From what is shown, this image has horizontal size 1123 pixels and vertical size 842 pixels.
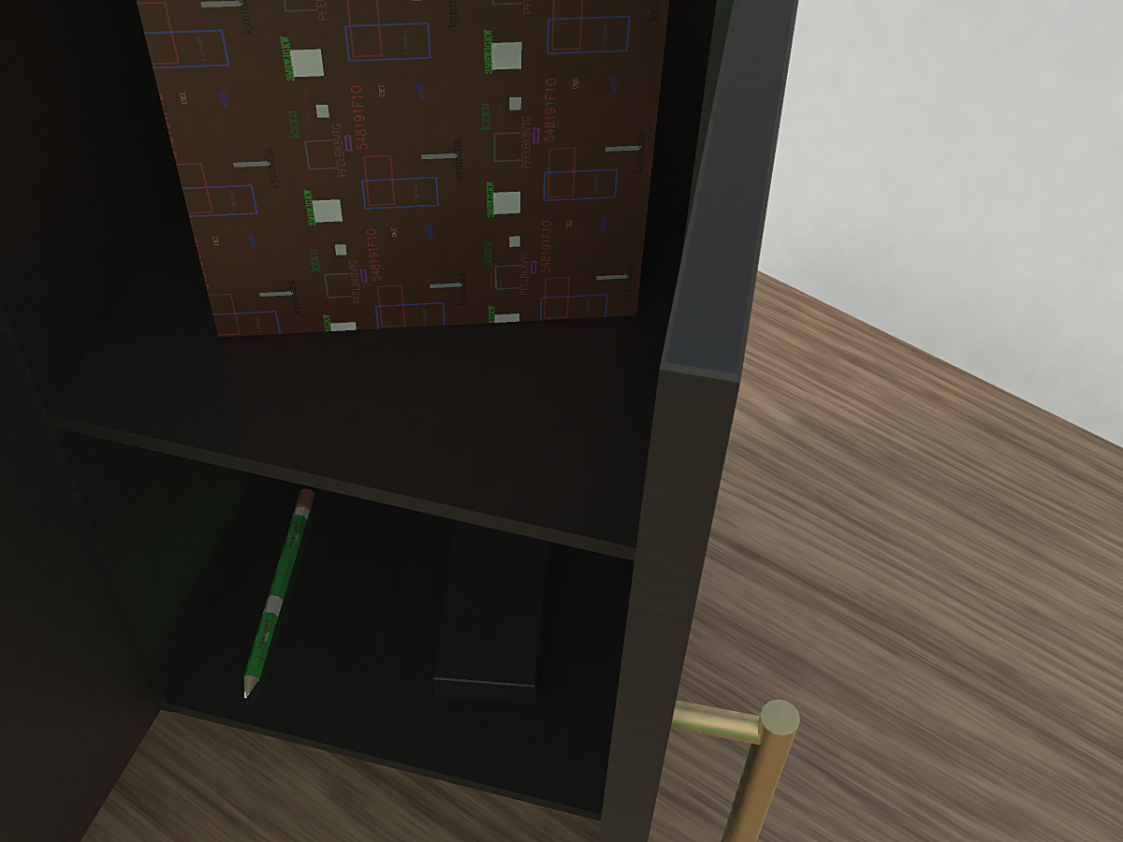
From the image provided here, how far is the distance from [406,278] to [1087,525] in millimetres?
472

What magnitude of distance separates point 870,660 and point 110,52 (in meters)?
0.488

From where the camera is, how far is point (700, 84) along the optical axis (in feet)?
1.821

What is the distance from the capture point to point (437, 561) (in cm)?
77.3

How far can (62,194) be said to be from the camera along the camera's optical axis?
50.5cm

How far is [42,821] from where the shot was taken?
2.071ft

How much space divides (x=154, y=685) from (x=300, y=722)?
0.247 feet

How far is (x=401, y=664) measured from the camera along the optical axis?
73.3 cm

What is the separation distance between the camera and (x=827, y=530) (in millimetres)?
804

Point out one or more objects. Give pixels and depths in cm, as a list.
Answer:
- pencil (277, 590): 75.0 cm

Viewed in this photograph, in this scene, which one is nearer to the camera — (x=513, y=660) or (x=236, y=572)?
(x=513, y=660)

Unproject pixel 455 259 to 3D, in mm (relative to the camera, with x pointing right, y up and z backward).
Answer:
(-41, 62, -534)

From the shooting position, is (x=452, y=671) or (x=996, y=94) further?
(x=996, y=94)

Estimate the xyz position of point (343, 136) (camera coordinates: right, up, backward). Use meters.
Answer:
(-0.075, 0.098, -0.482)

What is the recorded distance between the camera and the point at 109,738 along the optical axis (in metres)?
0.671

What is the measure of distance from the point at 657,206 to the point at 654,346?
3.22 inches

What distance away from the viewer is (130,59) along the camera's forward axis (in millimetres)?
533

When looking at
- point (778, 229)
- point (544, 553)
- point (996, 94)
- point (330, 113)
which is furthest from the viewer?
point (996, 94)
